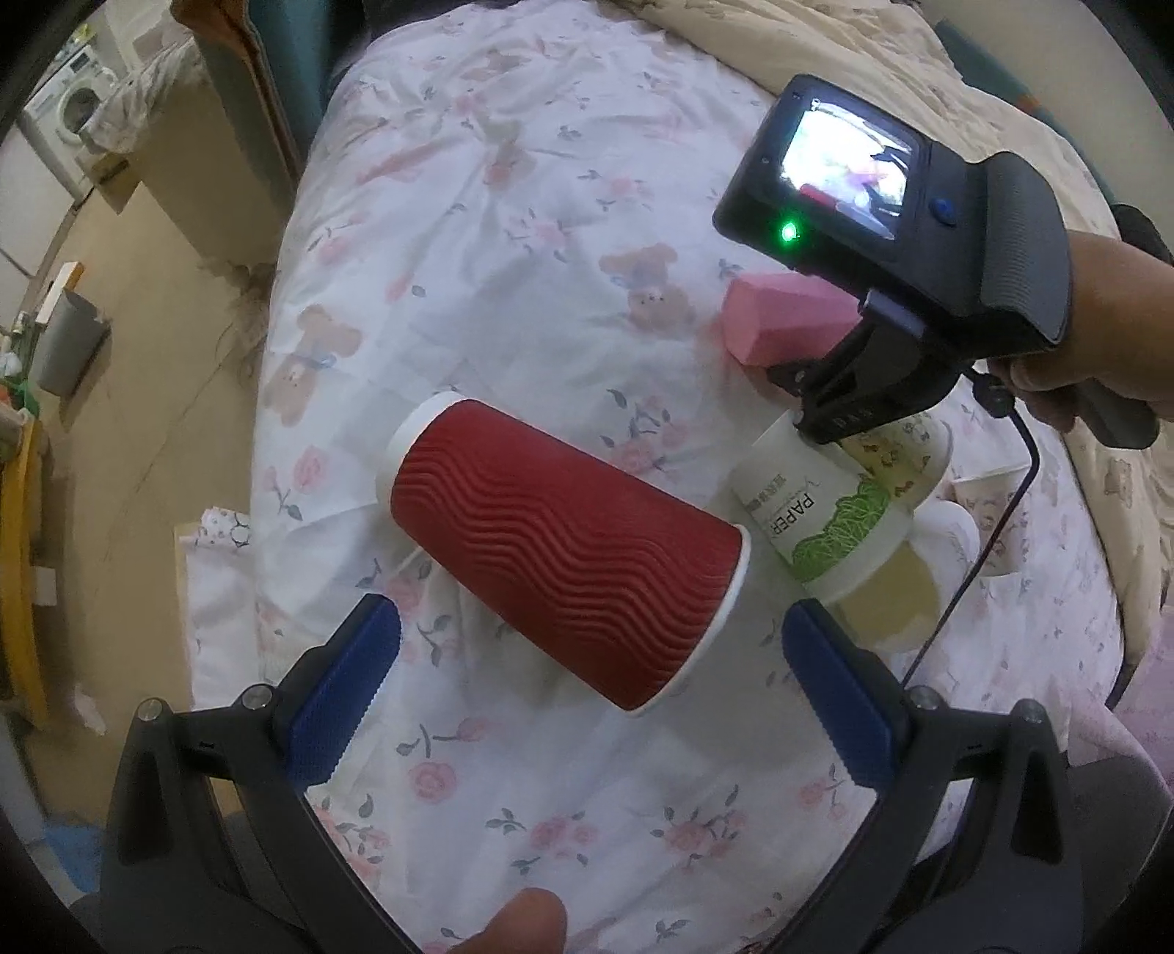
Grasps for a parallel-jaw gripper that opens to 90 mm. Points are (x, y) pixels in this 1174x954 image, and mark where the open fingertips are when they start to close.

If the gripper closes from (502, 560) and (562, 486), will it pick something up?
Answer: No

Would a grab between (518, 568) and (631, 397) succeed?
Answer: No

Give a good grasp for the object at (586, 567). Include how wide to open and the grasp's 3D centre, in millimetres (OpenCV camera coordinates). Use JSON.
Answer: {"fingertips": [[461, 618], [599, 434]], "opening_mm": 88, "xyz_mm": [-21, 19, 164]}

